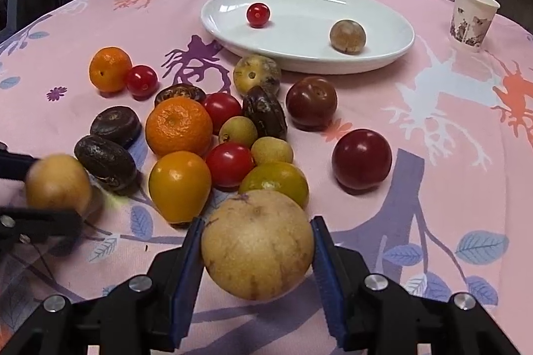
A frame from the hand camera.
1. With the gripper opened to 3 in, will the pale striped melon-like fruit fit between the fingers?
Yes
